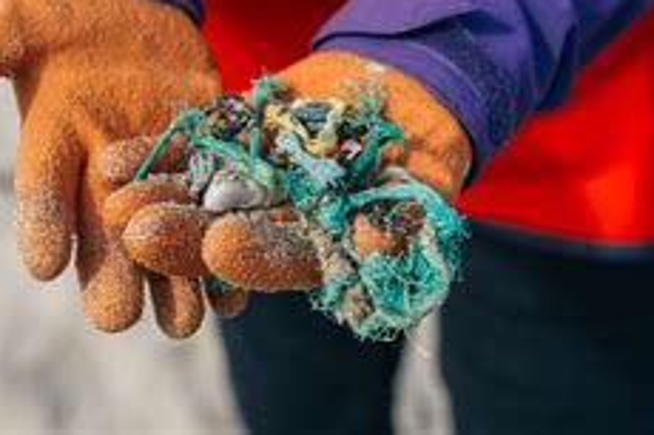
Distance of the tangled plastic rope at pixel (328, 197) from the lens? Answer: 991 mm
